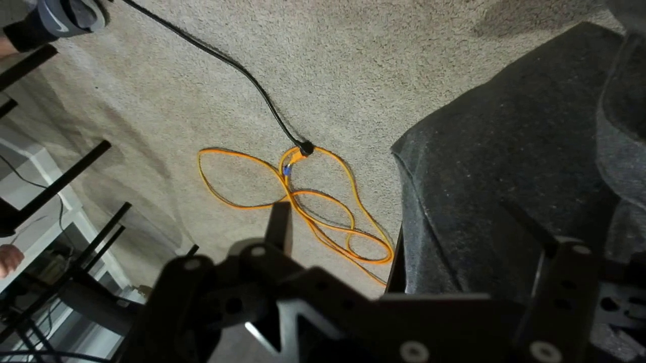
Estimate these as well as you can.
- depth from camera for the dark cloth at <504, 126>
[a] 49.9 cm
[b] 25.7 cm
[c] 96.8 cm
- b
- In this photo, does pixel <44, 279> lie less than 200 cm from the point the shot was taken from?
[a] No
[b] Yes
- a
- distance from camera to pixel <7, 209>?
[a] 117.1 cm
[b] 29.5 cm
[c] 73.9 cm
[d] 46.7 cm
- a
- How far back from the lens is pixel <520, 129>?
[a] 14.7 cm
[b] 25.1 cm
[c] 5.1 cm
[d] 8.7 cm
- b
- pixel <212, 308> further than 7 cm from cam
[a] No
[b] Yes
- b
